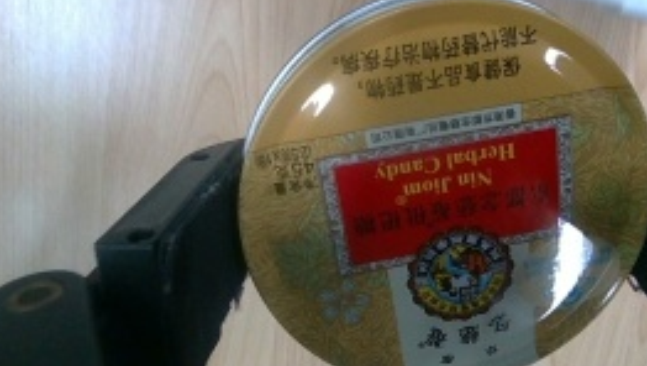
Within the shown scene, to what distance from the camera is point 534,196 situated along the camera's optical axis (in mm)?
79

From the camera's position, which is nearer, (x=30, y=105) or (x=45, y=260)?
(x=30, y=105)

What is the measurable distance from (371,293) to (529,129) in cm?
3.5

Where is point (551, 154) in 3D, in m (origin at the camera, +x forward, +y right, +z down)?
(0.077, 0.034, -0.004)

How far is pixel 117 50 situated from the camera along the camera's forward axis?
24.4cm

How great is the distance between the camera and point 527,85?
0.074m

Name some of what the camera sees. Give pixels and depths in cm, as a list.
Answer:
- round gold candy tin (450, 189): 7.9 cm

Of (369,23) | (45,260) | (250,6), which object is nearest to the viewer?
(369,23)

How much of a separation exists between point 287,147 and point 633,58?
0.864 ft

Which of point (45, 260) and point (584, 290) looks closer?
point (584, 290)

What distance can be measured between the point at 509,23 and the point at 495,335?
50 millimetres

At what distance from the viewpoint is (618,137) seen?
0.077 meters

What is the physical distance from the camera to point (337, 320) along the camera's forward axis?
8.8 centimetres

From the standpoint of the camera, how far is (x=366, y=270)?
0.085m

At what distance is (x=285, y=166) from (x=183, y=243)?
0.018m

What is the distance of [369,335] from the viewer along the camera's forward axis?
88mm

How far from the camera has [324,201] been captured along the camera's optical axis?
81 mm

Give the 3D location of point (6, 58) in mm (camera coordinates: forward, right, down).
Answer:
(241, -133, -53)
